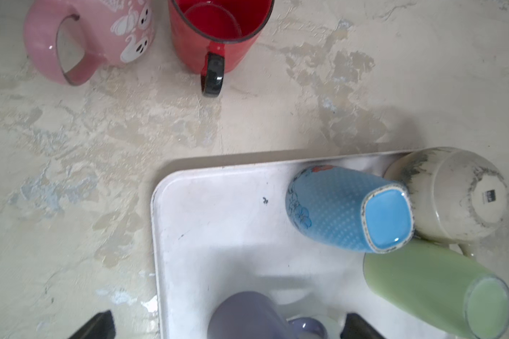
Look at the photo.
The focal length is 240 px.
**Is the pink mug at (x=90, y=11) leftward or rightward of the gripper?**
Left

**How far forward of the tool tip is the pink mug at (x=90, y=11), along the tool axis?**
12.9 cm

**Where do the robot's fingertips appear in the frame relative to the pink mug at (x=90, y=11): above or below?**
Below

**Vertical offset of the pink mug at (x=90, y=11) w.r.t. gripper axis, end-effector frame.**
Up 10.1 cm

